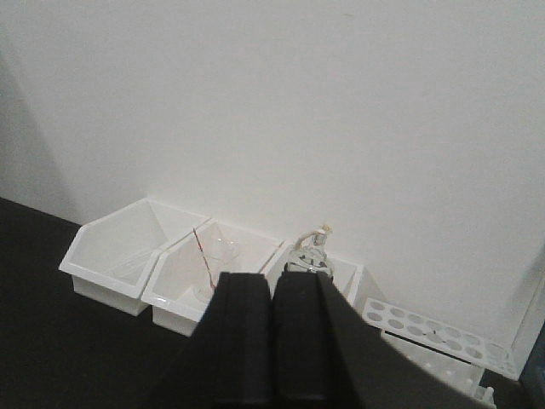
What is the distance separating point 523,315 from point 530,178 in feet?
0.77

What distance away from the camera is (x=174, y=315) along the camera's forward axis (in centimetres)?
67.0

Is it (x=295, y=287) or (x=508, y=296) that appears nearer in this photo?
(x=295, y=287)

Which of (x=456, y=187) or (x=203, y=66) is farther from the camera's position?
(x=203, y=66)

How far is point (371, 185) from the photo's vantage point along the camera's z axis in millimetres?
734

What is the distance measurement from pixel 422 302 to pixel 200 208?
460 millimetres

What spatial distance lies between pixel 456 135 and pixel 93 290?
647 mm

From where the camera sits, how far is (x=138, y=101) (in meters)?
0.84

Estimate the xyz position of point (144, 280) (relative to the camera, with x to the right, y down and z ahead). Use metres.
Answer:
(-0.204, 0.142, 0.671)

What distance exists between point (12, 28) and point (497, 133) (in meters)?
0.96

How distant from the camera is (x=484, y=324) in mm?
734

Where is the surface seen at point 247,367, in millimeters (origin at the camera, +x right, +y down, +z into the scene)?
(-5, 33, 79)

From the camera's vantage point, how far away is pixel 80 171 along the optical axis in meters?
0.94

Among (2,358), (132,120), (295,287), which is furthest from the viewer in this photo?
(132,120)

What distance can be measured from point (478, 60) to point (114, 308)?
2.296ft

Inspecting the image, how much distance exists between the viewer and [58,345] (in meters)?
0.62

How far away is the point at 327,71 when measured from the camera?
2.321 ft

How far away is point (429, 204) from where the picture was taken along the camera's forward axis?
2.332ft

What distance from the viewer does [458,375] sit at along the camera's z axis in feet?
2.04

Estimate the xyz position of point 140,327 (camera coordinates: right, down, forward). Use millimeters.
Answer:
(-215, 221, 685)

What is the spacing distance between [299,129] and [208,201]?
0.24 metres

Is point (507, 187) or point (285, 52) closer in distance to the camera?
point (507, 187)

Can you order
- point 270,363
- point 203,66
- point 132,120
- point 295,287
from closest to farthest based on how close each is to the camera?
point 270,363, point 295,287, point 203,66, point 132,120
